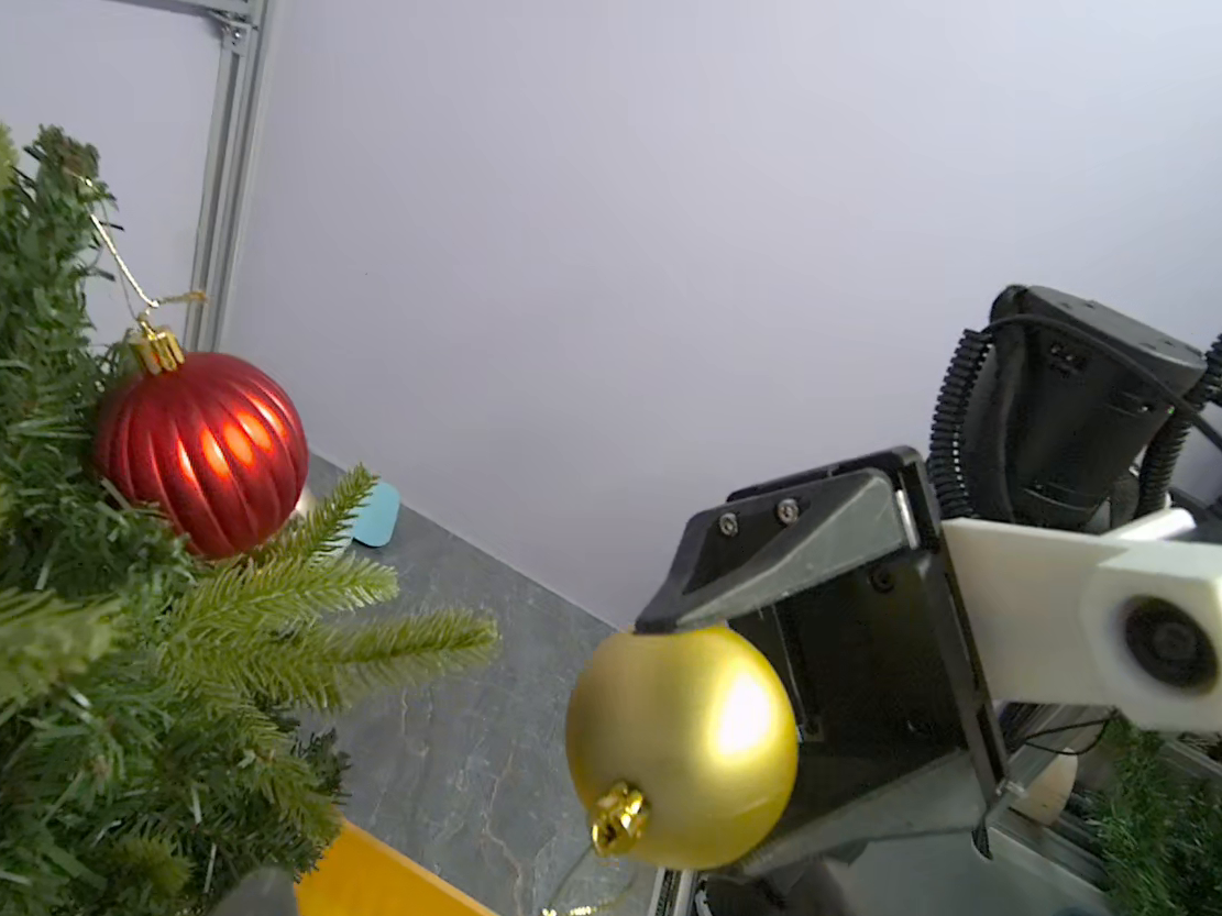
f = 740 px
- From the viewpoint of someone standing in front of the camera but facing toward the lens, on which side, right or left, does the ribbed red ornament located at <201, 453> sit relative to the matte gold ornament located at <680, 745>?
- right
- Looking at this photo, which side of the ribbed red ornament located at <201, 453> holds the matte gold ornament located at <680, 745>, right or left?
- right
